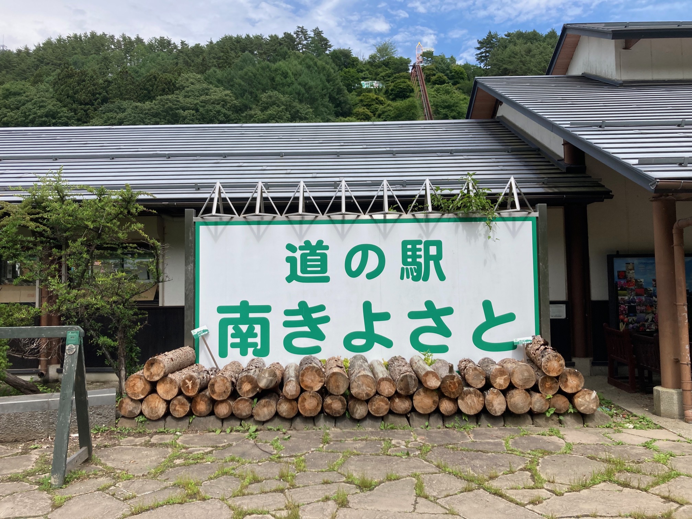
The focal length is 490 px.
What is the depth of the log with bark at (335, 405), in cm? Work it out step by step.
Endpoints: (323, 405), (347, 405)
Actual size: about 28.1 cm
Size in pixels = 347 - 323 = 24 px
Depth = focal length * actual size / size in pixels = 490 * 28.1 / 24 = 573.7 cm
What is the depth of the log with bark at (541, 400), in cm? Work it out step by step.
Endpoints: (539, 393), (539, 413)
Actual size: about 23.9 cm
Size in pixels = 413 - 393 = 20 px
Depth = focal length * actual size / size in pixels = 490 * 23.9 / 20 = 585.5 cm
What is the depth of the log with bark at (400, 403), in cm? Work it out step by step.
Endpoints: (389, 404), (412, 404)
Actual size: about 27.2 cm
Size in pixels = 412 - 389 = 23 px
Depth = focal length * actual size / size in pixels = 490 * 27.2 / 23 = 579.5 cm
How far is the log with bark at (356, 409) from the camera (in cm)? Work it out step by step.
Endpoints: (358, 398), (358, 419)
Actual size: about 25.0 cm
Size in pixels = 419 - 398 = 21 px
Depth = focal length * actual size / size in pixels = 490 * 25.0 / 21 = 583.3 cm
